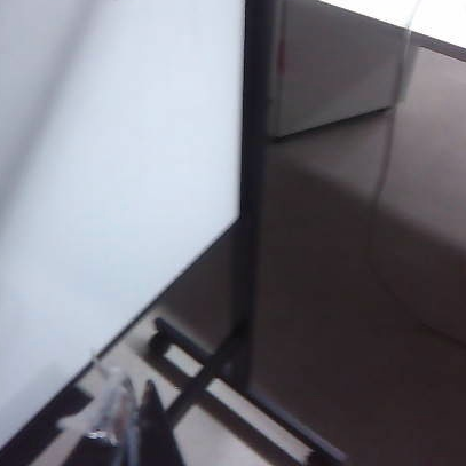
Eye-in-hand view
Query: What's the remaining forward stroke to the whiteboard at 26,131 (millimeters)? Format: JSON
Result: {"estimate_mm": 294}
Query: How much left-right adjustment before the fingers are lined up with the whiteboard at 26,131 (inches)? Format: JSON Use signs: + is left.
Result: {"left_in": 4.4}
